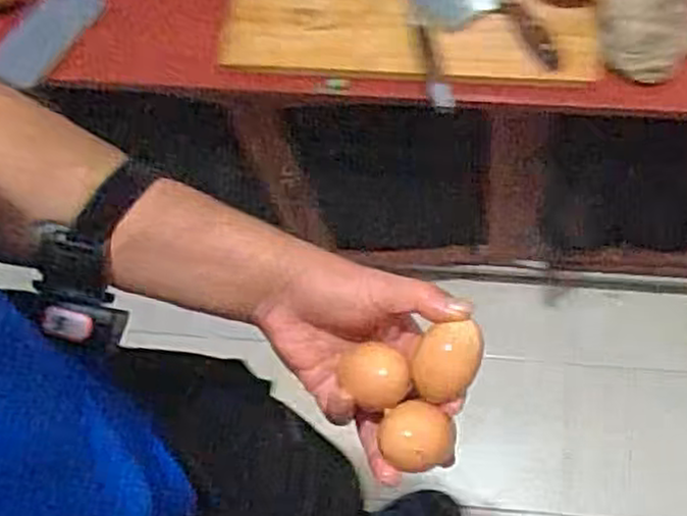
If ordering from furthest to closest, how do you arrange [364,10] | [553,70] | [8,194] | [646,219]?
[646,219]
[364,10]
[553,70]
[8,194]

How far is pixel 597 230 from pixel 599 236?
1.4 cm

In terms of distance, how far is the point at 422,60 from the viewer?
0.935 metres

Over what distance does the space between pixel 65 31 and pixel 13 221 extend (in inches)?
27.75

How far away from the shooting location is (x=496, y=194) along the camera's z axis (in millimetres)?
1401

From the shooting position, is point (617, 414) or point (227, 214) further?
point (617, 414)

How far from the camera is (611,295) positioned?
154.6 centimetres

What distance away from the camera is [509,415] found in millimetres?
1492

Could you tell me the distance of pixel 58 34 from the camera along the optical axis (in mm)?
1103

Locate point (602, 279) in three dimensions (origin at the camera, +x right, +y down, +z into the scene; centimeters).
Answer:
(53.2, 4.4, 150.0)

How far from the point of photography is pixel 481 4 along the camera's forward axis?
0.963 m

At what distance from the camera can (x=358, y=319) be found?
49.0 centimetres

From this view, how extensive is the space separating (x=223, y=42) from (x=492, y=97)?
34.3 centimetres

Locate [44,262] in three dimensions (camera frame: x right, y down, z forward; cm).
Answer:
(-17.5, 0.4, 49.0)

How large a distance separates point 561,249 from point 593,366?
0.865 ft

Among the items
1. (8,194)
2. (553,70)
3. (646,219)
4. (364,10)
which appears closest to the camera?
(8,194)

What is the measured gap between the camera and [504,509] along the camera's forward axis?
55.63 inches

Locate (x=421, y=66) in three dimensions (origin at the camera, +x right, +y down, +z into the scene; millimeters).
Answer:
(97, -229, 927)

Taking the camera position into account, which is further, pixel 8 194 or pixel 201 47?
pixel 201 47

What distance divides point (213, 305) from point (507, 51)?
572mm

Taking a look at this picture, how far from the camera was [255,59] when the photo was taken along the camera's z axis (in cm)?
98.7

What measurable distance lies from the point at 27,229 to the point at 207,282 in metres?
0.104
